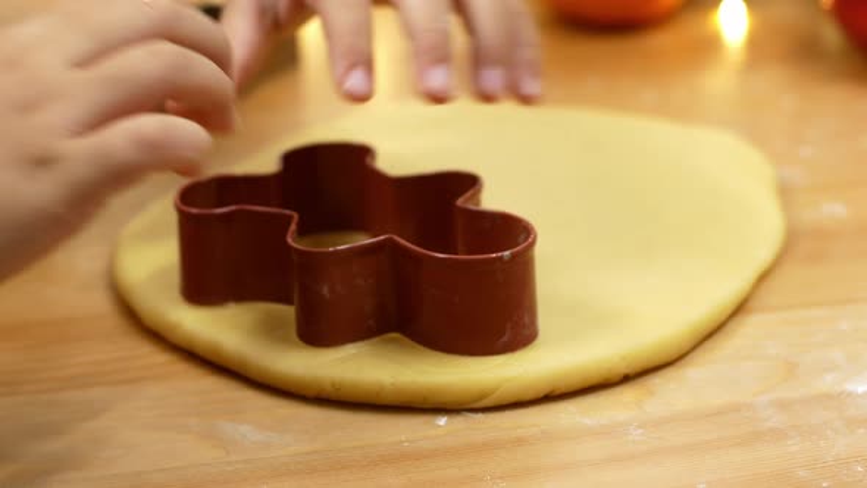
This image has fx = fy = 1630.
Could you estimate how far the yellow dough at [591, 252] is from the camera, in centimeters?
Roughly 43.8 cm from the viewpoint.
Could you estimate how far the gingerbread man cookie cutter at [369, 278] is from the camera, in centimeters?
Roughly 38.9 cm from the viewpoint.
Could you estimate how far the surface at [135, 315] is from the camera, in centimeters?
Roughly 42.5 cm from the viewpoint.
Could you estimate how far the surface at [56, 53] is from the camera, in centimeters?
Roughly 34.3 cm from the viewpoint.
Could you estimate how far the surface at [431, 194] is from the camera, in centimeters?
Roughly 43.5 cm from the viewpoint.
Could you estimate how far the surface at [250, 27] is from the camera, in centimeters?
Roughly 44.5 cm from the viewpoint.
